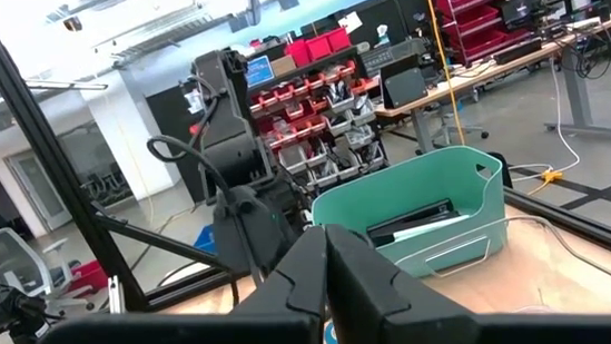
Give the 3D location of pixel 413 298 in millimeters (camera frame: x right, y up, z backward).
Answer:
(19, -22, -63)

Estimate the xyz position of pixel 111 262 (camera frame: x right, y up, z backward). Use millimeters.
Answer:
(-384, -179, -690)

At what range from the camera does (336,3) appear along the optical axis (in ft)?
14.963

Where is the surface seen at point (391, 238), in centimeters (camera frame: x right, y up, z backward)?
(14.3, -11.2, -60.9)

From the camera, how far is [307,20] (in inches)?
181.18

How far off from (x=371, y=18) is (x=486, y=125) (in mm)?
1882

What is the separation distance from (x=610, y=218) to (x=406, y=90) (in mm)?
1227

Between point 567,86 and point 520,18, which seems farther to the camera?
point 520,18

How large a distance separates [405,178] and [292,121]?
1815 mm

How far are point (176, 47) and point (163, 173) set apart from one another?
169.3 cm

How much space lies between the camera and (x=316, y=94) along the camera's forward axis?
2367mm

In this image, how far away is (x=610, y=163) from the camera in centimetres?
230.6

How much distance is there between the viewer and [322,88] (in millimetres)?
2330

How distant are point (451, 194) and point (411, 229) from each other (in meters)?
0.119

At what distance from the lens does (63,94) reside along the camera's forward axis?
4.459 m

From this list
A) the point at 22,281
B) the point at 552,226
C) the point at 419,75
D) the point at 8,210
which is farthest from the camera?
the point at 8,210

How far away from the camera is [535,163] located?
2.660 metres

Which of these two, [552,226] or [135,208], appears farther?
[135,208]

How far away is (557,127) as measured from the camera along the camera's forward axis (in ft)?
10.079

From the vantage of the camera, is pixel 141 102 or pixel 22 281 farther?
pixel 141 102

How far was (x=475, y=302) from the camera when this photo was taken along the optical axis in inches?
17.62

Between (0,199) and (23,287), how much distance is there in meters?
2.137

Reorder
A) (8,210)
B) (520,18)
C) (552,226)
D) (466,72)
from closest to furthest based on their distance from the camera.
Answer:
(552,226)
(466,72)
(520,18)
(8,210)
